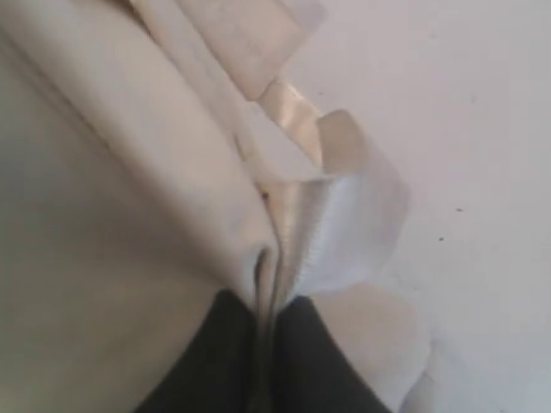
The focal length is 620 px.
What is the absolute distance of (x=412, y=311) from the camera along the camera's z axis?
374mm

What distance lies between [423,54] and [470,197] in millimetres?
96

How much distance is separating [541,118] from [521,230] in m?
0.077

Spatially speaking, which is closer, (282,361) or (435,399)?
(282,361)

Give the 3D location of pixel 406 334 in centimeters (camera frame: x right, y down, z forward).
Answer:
(7.5, 7.3, 36.6)

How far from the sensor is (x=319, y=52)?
0.388m

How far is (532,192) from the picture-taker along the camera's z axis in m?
0.400

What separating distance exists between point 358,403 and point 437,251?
0.314 meters

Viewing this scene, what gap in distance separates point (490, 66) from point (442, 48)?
0.034 metres

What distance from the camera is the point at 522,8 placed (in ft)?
1.374

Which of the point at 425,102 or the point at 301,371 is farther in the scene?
the point at 425,102

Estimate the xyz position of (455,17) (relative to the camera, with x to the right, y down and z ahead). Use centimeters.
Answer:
(11.9, -12.5, 40.9)

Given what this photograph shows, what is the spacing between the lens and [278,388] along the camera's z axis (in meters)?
0.098

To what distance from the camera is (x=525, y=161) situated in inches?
15.85

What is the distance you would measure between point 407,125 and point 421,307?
4.41 inches

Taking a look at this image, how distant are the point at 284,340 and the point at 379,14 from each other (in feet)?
1.115

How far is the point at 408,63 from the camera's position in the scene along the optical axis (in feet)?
1.306

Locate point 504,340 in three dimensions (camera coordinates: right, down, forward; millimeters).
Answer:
(137, 80, 383)

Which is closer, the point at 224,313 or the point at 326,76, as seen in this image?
the point at 224,313

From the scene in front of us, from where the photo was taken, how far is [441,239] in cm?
38.6

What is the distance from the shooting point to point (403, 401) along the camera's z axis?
36.2 cm
